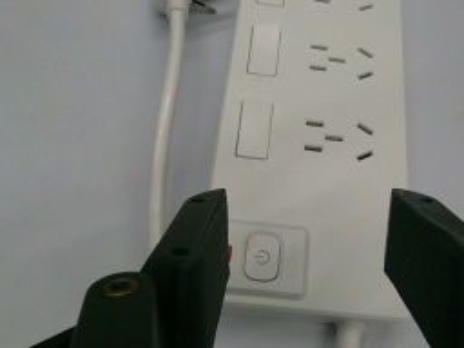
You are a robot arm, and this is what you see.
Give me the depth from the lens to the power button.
15 cm

